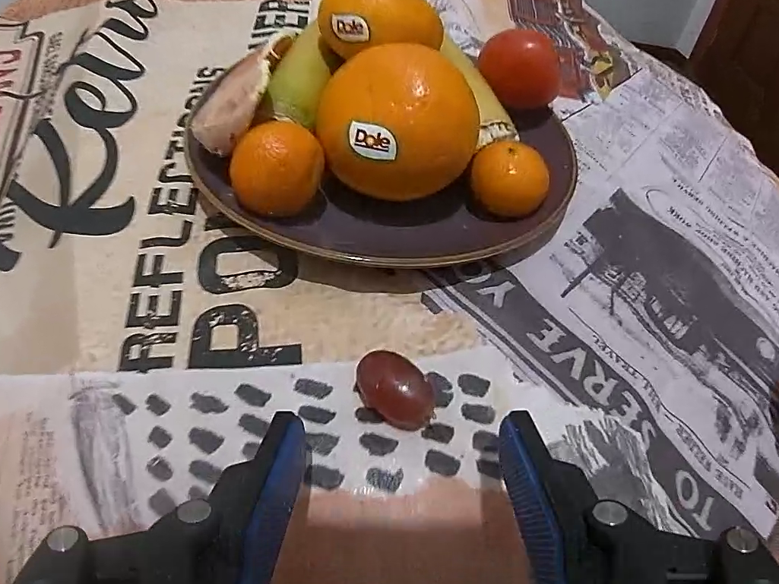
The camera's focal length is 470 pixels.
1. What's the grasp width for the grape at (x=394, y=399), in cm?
About 2.0 centimeters.
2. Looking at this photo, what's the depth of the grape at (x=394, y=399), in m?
About 0.140 meters from the camera.
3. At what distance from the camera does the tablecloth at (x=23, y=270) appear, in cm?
Close to 15.9 centimeters.
